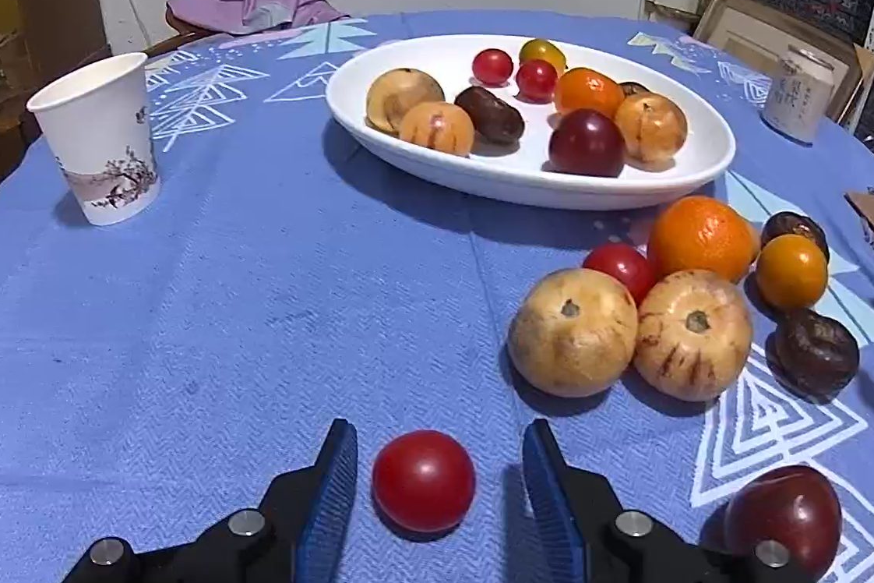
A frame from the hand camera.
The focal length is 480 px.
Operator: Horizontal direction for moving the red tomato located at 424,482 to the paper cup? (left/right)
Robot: left
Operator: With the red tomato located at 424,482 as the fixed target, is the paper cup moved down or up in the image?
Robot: down
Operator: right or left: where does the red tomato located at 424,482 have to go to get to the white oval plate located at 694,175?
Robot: right
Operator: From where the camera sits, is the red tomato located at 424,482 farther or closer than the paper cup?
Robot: closer
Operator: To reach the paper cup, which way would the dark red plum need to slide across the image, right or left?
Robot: left
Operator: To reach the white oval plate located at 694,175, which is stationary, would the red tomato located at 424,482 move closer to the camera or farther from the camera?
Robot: farther
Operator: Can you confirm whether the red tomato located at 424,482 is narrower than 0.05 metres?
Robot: yes
